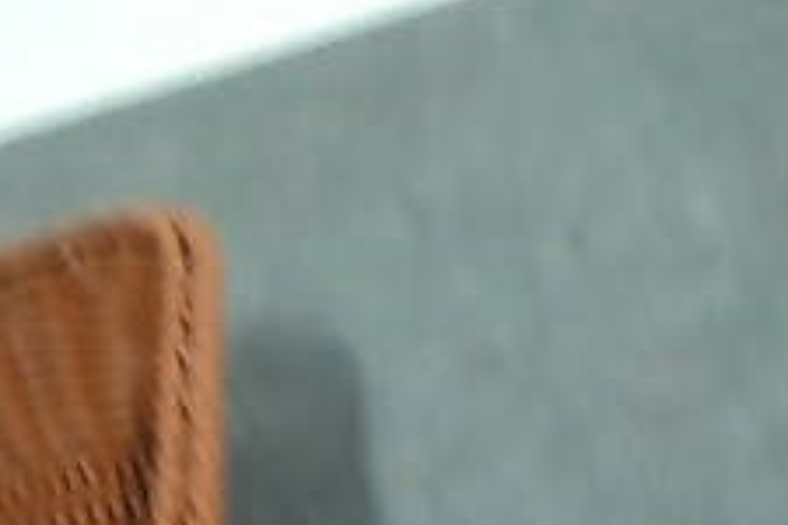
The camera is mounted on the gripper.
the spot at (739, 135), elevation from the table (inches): 0
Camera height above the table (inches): 9
